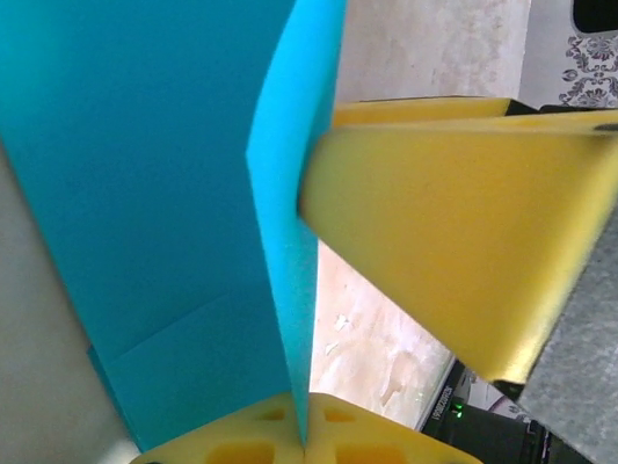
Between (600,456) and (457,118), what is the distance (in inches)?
2.92

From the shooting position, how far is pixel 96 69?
6.2 cm

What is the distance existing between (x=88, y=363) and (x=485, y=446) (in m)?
0.340

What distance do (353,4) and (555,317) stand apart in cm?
12.3

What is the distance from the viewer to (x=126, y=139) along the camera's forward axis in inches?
2.62

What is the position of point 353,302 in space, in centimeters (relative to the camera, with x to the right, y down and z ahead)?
(1.8, 2.8, 18.2)

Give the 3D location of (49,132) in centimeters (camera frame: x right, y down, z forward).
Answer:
(-3.6, -1.4, 6.3)

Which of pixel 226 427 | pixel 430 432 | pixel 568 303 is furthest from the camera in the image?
pixel 430 432

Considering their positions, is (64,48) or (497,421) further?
(497,421)

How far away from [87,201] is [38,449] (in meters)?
0.043

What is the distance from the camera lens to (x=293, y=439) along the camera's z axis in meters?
0.071

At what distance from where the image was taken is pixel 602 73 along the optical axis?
1.653 ft

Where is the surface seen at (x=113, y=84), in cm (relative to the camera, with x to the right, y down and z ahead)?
(-2.7, -2.1, 6.3)

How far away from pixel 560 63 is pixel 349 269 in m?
0.480

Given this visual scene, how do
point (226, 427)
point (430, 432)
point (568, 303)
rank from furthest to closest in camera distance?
point (430, 432)
point (226, 427)
point (568, 303)

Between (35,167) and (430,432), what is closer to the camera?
(35,167)

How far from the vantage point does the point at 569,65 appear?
51.5cm

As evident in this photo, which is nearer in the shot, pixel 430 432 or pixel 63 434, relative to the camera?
pixel 63 434

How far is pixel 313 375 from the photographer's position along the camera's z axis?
6.32 inches

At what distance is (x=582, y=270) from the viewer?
5.2 centimetres

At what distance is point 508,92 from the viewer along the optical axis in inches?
17.11

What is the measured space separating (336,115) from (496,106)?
41 millimetres

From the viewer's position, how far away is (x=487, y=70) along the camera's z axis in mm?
336
